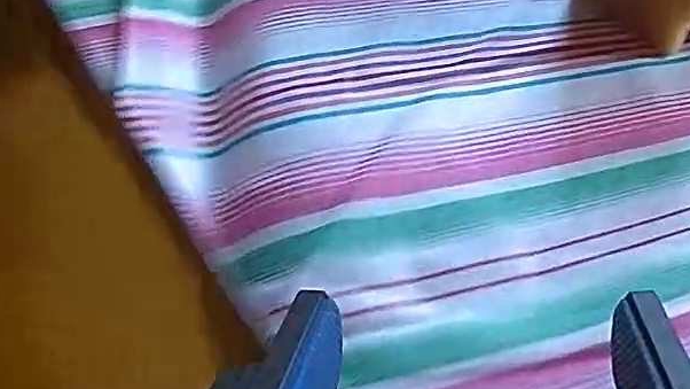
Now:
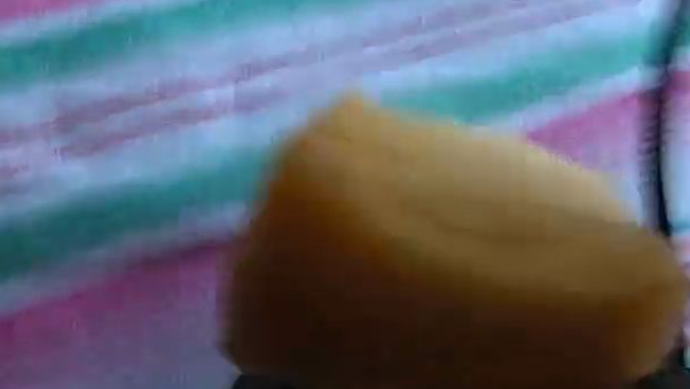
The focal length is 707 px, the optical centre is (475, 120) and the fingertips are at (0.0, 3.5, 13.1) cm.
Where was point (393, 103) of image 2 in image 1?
[642, 276]
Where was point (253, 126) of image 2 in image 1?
[553, 286]
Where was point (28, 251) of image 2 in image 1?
[404, 361]
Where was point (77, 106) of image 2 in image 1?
[432, 268]
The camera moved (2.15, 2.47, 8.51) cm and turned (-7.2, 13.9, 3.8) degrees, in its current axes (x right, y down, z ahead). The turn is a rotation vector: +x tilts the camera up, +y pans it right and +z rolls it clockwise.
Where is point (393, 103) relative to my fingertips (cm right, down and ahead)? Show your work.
Same point in image 1: (642, 276)
Lens distortion: too large to triangulate
Depth by eye ≈ 16.6 cm
Right of the camera = (x − centre x) × depth / focal length = (393 − 475) × 16.6 / 707 = -1.9 cm
Down from the camera = (y − centre y) × depth / focal length = (103 − 120) × 16.6 / 707 = -0.4 cm
Offset = (right, down, depth) − fingertips = (-1.9, -0.4, 16.6) − (0.0, 3.5, 13.1) = (-1.9, -3.9, 3.5) cm
Is that point where the fingertips would close? no
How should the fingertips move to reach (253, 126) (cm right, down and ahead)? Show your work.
Same point in image 1: (553, 286)
Lens distortion: too large to triangulate
Depth by eye ≈ 15.1 cm
Right of the camera ≈ -4.9 cm
Down from the camera ≈ 0.1 cm
Offset = (right, down, depth) − fingertips = (-4.9, 0.1, 15.1) − (0.0, 3.5, 13.1) = (-4.9, -3.4, 2.0) cm
Is that point where the fingertips would close? no
